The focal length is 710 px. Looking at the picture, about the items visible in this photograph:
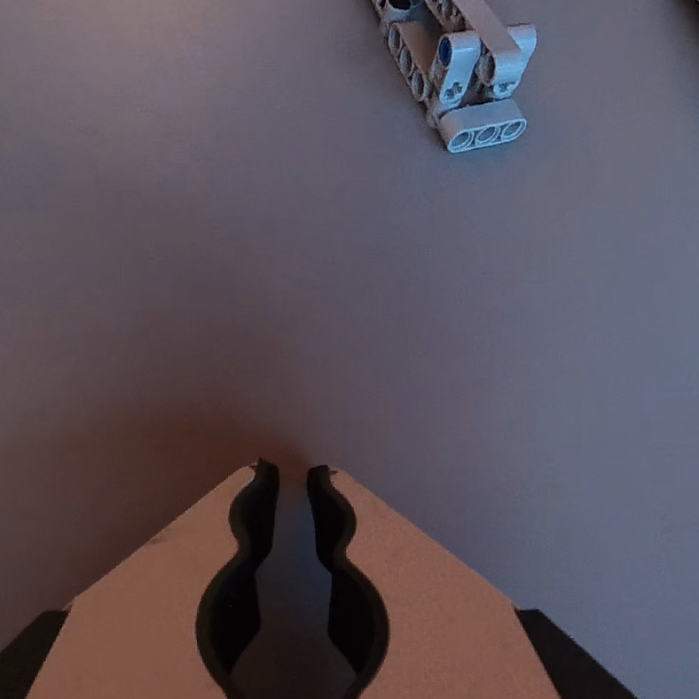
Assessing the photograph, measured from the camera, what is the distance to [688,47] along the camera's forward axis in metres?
0.255

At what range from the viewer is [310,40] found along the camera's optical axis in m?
0.224

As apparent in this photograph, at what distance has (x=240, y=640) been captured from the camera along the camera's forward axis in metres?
0.100

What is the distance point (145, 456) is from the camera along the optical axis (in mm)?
150

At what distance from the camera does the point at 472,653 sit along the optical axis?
0.271ft

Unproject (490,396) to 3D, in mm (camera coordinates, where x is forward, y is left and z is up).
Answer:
(176, -33, -14)

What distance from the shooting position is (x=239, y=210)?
189mm

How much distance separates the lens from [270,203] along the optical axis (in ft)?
0.629

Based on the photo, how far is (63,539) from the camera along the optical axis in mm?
136

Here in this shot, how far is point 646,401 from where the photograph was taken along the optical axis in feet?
0.606
